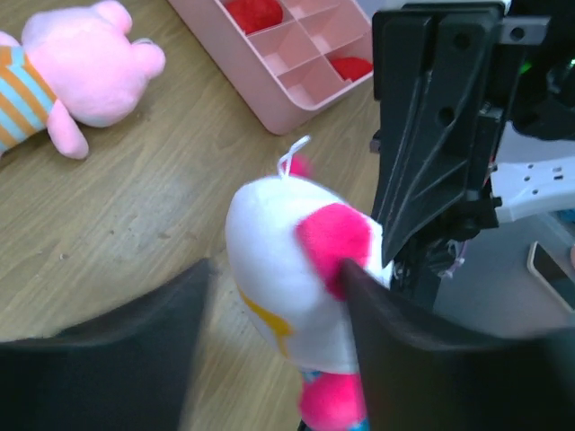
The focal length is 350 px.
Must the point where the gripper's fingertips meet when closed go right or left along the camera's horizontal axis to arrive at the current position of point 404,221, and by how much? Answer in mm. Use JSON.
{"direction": "right", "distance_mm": 67}

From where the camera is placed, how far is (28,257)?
1.031 ft

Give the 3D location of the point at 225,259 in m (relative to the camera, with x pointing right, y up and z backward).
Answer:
(-0.074, -0.046, -0.402)

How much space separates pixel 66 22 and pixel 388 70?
0.30 m

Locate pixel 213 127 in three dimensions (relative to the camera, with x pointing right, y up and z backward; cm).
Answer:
(-9.7, 11.7, -44.6)

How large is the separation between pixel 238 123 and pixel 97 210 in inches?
8.15

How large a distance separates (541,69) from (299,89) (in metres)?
0.34

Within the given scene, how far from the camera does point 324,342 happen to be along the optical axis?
15.5 cm

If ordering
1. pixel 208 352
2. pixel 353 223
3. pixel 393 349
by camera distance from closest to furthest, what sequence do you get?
pixel 393 349
pixel 353 223
pixel 208 352

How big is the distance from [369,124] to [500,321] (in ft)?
1.32

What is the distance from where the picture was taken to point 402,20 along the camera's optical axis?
0.17 meters

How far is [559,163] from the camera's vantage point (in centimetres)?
40.0

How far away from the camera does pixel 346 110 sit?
57.6 cm

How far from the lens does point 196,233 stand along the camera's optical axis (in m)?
0.40

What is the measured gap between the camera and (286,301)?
152mm

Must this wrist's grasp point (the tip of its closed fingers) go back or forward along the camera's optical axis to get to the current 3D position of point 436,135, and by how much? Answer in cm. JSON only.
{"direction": "forward", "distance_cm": 2.5}

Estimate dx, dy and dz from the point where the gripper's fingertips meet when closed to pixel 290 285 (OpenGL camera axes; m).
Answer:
(0.007, -0.009, -0.001)

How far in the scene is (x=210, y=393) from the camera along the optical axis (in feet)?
1.16

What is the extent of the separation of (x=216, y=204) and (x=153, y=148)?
0.311 ft

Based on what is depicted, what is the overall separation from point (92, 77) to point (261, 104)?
0.654 feet

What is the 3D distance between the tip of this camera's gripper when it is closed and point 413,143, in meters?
0.10

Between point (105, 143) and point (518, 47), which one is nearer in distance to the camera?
point (518, 47)

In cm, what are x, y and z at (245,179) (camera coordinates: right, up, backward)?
(-5.6, 5.1, -44.6)

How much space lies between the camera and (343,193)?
0.52 meters

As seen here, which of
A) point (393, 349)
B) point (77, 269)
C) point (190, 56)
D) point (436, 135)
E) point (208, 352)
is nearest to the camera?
point (393, 349)

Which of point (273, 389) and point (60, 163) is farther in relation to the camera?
point (273, 389)

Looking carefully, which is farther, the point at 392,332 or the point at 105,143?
the point at 105,143
